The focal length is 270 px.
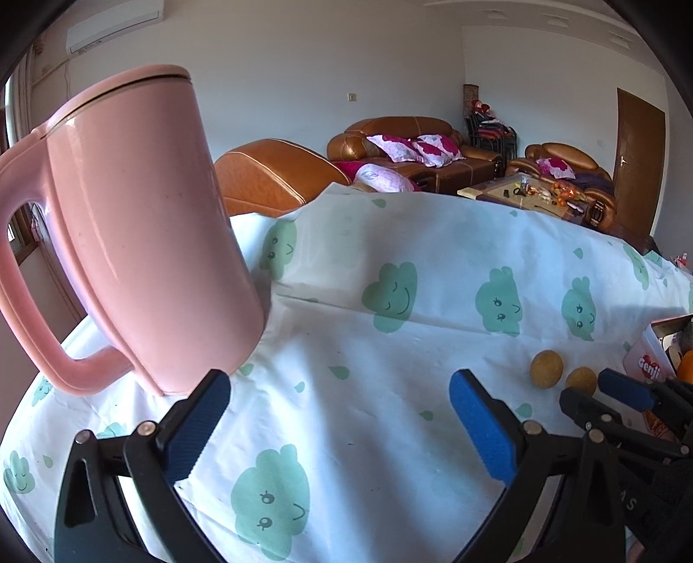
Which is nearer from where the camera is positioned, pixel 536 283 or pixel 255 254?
pixel 536 283

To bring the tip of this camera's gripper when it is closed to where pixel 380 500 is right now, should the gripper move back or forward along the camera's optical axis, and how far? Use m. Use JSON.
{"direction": "back", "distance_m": 0.029}

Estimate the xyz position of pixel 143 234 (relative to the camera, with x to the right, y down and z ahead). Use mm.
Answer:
(-105, -33, 111)

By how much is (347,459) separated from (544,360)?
142 mm

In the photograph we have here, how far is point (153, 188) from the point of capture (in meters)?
0.106

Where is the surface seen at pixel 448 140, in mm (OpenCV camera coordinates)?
(1249, -1787, 2461)

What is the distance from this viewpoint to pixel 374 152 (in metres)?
2.062

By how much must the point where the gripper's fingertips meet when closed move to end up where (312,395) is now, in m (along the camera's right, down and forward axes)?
(-0.016, 0.024, 0.018)

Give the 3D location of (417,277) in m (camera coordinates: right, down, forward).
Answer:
(0.065, -0.016, 0.214)

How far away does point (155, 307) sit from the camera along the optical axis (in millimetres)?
131

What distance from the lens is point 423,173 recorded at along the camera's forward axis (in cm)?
183.7

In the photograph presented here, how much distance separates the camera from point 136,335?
0.429 ft

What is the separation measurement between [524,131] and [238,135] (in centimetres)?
389.1

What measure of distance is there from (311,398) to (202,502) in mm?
96

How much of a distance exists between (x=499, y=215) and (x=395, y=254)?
11.5 cm

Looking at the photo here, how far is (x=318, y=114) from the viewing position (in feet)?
6.656

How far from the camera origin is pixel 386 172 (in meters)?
1.160

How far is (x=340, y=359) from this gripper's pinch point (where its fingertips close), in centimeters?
4.7

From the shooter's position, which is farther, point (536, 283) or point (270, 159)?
point (270, 159)

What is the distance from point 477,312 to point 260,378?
0.177m

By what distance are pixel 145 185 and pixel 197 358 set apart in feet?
0.383

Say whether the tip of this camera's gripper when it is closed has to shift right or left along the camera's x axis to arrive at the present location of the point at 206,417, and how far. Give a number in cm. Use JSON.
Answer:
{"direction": "left", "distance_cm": 4.7}

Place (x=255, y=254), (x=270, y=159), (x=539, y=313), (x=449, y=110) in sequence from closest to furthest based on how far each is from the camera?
(x=539, y=313)
(x=255, y=254)
(x=270, y=159)
(x=449, y=110)

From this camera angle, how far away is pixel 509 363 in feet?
0.524

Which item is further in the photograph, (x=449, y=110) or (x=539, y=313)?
(x=449, y=110)

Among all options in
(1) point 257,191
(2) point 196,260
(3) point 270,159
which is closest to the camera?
(2) point 196,260

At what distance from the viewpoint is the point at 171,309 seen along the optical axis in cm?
13.9
